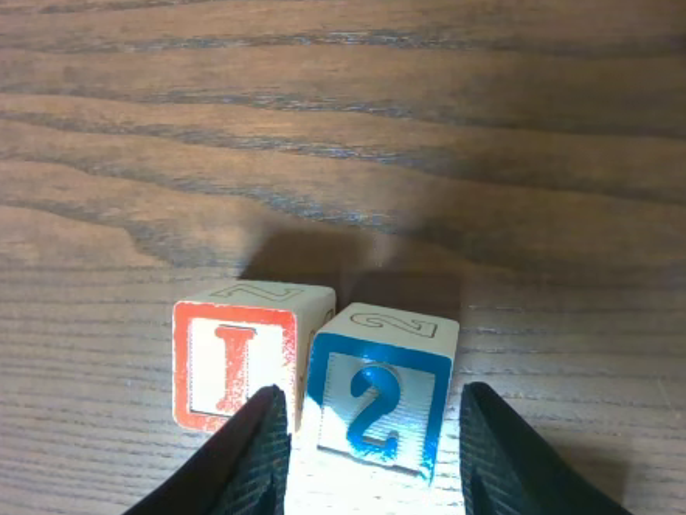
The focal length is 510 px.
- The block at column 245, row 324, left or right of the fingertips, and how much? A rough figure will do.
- 1 in to the left
